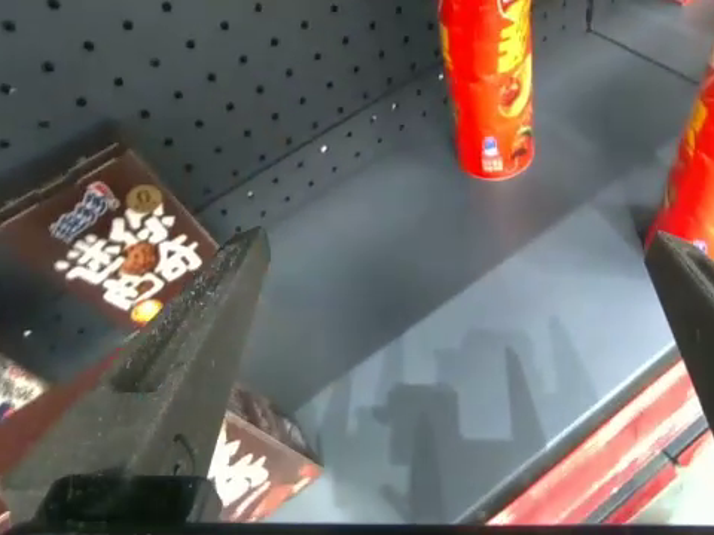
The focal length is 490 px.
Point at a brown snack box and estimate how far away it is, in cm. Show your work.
Pixel: (100, 228)
Opposite edges: (52, 275), (153, 174)
Size in the image = sqrt((153 - 52)**2 + (275 - 174)**2) = 143 px
Physical size ~ 9.0 cm
Depth = focal length * physical size / size in the image = 490 * 9.0 / 143 = 30.8 cm
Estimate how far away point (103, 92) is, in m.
0.299
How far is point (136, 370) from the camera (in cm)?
8.0
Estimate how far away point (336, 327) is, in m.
0.368
